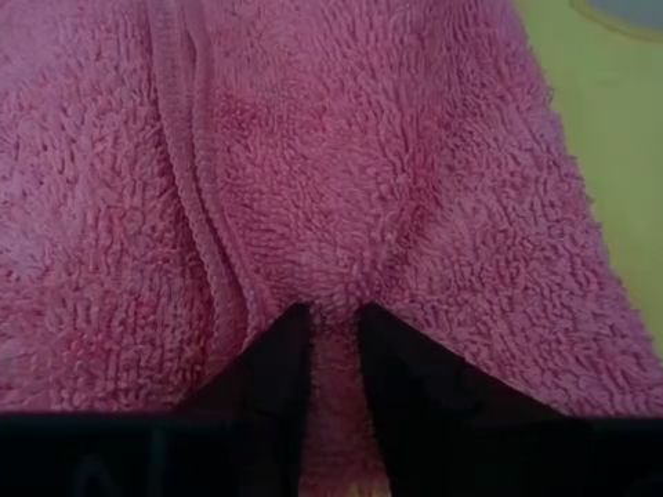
Does aligning the hand with the pink towel seen at (155, 166) involve moving right?

Nope

Is the yellow towel seen at (647, 83) on the gripper's right or left side?

right

Along the gripper's forward direction, how far do the fingertips have left to the yellow towel seen at (647, 83)? In millimeters, please. Digits only.

44

How far is the pink towel seen at (155, 166) from me, looking through this camera? In millimeters, please. Digits only.

112

The pink towel seen at (155, 166) - up or down from the tool axis in the wrist image?

up

Vertically, in the tool's frame, how far is it from the tool tip's line to the yellow towel seen at (647, 83)? In millimeters, please.

up: 58

